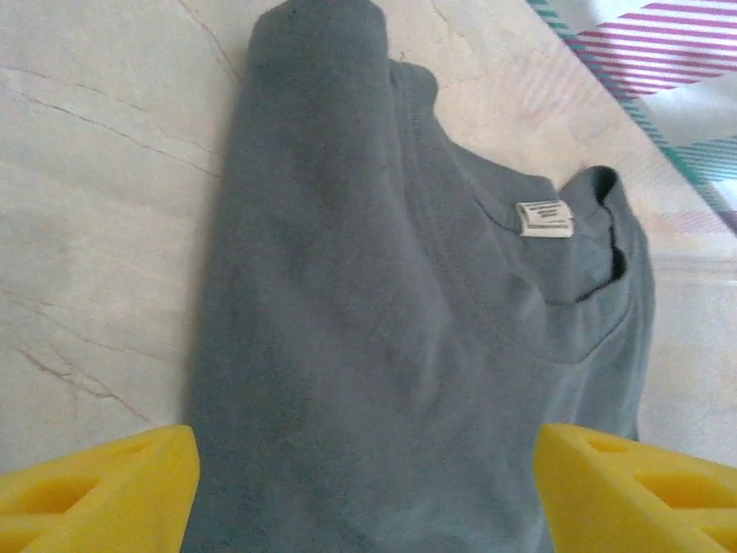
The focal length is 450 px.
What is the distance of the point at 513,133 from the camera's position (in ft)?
0.750

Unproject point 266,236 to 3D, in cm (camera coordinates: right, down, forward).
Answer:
(-2.7, -1.2, 13.0)

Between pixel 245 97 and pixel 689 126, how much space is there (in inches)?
14.46

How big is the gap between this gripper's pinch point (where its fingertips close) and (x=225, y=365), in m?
0.057

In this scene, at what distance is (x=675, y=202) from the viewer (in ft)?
1.213

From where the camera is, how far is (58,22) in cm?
11.2

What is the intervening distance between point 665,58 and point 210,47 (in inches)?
11.36

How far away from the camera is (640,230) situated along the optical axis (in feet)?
0.911

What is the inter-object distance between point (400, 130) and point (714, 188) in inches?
17.27

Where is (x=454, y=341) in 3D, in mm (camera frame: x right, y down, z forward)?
(34, 24, 168)

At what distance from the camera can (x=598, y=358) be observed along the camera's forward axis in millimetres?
226

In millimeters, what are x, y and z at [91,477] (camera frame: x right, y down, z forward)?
(-42, 31, 70)

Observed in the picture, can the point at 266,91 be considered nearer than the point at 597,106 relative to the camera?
Yes

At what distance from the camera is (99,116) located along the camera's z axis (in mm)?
118

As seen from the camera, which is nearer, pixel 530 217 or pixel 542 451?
pixel 542 451

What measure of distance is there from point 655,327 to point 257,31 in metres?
0.363

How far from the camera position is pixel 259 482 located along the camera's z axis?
0.448ft

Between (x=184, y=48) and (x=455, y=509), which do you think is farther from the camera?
(x=455, y=509)

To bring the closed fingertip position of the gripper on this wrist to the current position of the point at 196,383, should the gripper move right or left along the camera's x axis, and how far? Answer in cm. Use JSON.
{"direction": "left", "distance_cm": 5.0}

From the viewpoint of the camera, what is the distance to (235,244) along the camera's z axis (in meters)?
0.130

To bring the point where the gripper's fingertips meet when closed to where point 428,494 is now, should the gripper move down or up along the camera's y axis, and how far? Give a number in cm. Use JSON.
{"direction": "down", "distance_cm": 4.2}

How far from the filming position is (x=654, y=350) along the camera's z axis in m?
0.355

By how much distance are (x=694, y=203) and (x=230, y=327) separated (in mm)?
434

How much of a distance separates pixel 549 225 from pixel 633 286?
3.45 inches

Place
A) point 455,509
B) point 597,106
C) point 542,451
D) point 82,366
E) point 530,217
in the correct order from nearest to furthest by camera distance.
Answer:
1. point 542,451
2. point 82,366
3. point 455,509
4. point 530,217
5. point 597,106

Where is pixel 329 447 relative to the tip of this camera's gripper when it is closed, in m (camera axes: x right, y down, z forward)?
(-0.011, 0.017, 0.047)

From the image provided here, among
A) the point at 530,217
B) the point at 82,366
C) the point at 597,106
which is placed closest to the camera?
the point at 82,366
